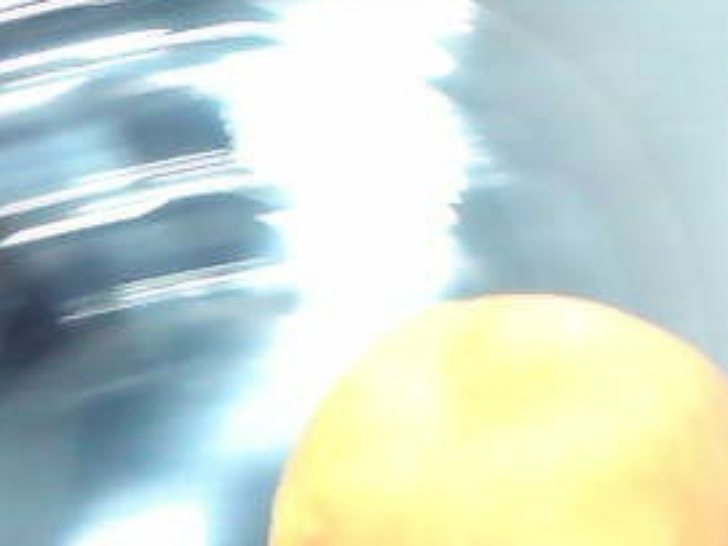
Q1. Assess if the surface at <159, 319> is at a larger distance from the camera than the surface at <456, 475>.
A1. yes

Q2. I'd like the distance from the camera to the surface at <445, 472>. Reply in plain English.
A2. Relative to the camera, the surface at <445, 472> sits at a depth of 10.9 centimeters.

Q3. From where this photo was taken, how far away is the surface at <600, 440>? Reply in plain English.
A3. Along the camera's viewing axis, the surface at <600, 440> is 10.9 centimeters out.

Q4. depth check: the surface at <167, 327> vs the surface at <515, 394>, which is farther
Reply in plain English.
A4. Seen from the camera, of the surface at <167, 327> and the surface at <515, 394> the further one is the surface at <167, 327>.

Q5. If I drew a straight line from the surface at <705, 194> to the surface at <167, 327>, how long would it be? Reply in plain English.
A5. A straight line from the surface at <705, 194> to the surface at <167, 327> would be 19.7 centimeters long.

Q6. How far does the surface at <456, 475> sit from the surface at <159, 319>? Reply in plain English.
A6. The surface at <159, 319> and the surface at <456, 475> sit about 29.7 centimeters from each other.

